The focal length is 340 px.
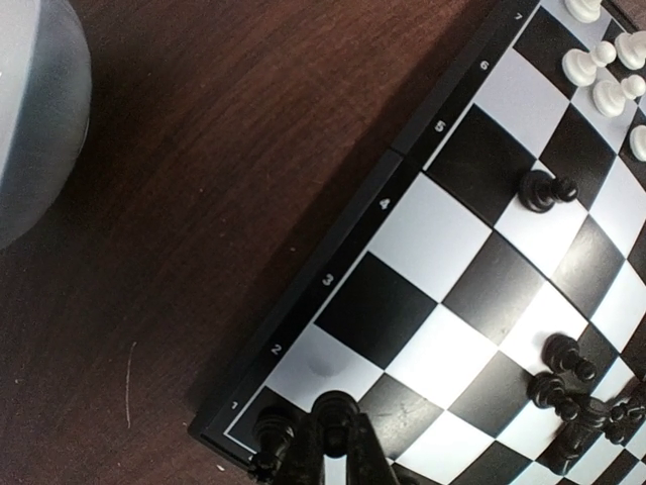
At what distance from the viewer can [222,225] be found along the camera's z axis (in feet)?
0.42

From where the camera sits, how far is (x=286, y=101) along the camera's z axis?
0.12 m

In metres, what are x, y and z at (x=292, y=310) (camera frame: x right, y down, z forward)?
(-0.014, 0.020, 0.116)

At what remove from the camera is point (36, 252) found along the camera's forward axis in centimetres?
13.4

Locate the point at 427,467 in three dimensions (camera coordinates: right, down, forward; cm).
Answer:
(4.1, 9.2, 12.2)

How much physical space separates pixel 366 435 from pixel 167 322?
10.1 centimetres

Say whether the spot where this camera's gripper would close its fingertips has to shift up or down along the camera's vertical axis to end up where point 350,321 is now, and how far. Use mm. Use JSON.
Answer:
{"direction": "up", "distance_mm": 29}

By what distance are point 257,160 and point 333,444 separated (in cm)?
10.2

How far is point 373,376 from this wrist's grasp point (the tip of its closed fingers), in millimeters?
29

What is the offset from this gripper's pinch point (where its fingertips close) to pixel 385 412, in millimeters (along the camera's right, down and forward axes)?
(19, 8, 26)

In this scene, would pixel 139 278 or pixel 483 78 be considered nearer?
pixel 483 78

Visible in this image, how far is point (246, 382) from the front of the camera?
4.72 inches

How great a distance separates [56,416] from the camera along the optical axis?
0.15 m

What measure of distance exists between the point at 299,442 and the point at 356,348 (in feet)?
0.15

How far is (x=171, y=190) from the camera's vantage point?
0.13 meters

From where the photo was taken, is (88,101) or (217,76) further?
(217,76)

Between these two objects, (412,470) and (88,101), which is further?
(412,470)

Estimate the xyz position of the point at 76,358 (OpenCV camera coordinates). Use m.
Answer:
(-0.136, 0.056, 0.140)

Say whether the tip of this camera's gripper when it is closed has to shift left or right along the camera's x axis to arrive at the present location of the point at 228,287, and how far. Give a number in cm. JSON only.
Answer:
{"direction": "left", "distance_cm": 4.3}

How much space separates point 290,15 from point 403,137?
74mm

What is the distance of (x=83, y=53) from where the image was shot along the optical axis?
8.6 cm

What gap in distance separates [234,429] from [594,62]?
202 mm

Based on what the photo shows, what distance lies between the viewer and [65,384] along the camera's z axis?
14.3 cm

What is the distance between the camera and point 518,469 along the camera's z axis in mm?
122

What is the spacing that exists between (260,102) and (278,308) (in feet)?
0.26
